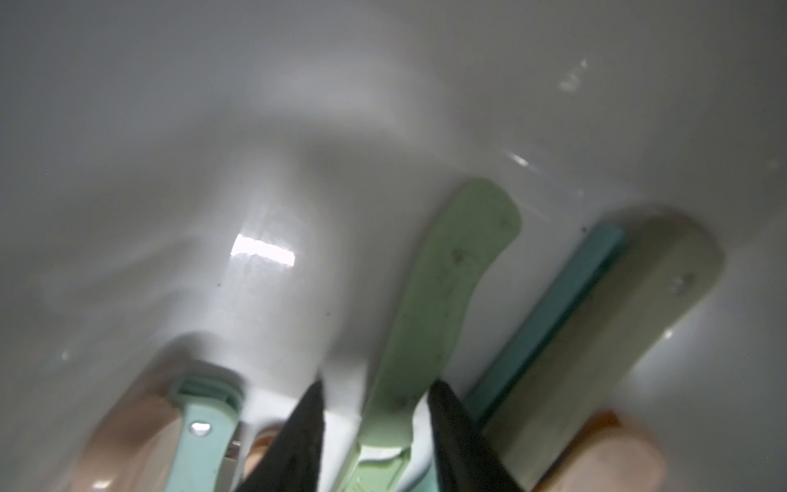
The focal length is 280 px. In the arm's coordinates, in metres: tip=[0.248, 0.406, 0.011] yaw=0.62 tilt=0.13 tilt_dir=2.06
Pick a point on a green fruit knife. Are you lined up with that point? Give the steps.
Green fruit knife: at (443, 290)
Where the gripper would land: (384, 399)
Gap right in the image ≈ 0.015 m
Gap up in the image ≈ 0.042 m
Image right, in the arm's axes = (cos(yaw), sin(yaw)) = (cos(0.62), sin(0.62)) = (0.814, 0.581)
Image up, in the arm's axes = (-sin(yaw), cos(yaw)) = (-0.581, 0.814)
Move = gap right * image right + gap up * image up = 0.015 * (0.814, 0.581) + 0.042 * (-0.581, 0.814) = (-0.012, 0.043) m
Goal = tip + move = (0.248, 0.406) + (-0.012, 0.043) = (0.236, 0.449) m
Length of the move = sqrt((-0.012)^2 + 0.043^2) = 0.045 m
Lined up (within 0.02 m)? 0.045 >= 0.02, so no
